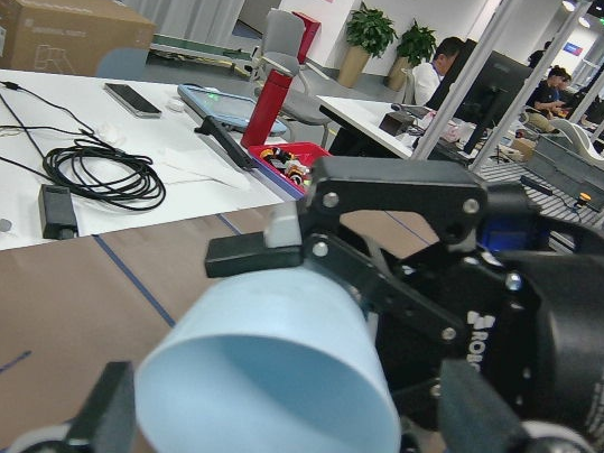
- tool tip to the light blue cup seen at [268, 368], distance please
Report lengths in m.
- 0.009 metres
